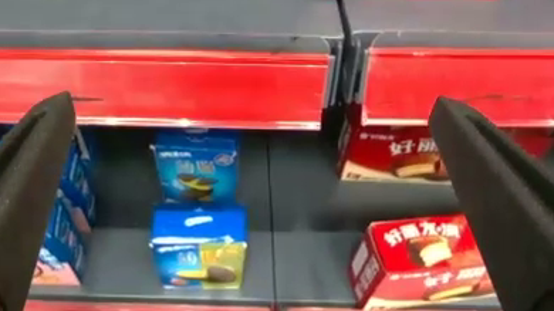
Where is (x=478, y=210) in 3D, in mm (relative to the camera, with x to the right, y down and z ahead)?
(44, 12, 108)

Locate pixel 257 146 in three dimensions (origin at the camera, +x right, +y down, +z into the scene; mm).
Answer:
(-30, -13, 692)

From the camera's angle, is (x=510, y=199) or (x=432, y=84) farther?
(x=432, y=84)

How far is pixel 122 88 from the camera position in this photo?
23.0 cm

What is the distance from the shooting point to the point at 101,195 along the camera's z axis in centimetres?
63.3

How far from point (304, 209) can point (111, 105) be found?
43.8 centimetres

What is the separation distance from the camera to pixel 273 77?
23.3 cm

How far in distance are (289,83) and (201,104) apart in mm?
47

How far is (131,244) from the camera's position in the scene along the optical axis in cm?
59.2

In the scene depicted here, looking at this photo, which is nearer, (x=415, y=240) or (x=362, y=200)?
(x=415, y=240)

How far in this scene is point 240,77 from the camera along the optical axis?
9.12 inches

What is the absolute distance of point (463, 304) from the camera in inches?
23.08

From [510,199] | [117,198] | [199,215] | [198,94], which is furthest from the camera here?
[117,198]

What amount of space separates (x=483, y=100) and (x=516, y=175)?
166 mm

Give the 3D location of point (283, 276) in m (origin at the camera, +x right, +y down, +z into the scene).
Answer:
(0.006, 0.149, 0.591)

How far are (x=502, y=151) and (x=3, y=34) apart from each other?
0.226 meters

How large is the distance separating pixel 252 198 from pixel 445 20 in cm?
43.9

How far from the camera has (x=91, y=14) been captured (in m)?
0.232

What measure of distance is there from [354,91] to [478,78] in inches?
2.39

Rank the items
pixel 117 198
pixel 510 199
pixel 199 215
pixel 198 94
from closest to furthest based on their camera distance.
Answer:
pixel 510 199 → pixel 198 94 → pixel 199 215 → pixel 117 198

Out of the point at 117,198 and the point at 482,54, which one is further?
the point at 117,198

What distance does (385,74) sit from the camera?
9.44 inches

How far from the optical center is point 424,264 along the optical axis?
501mm
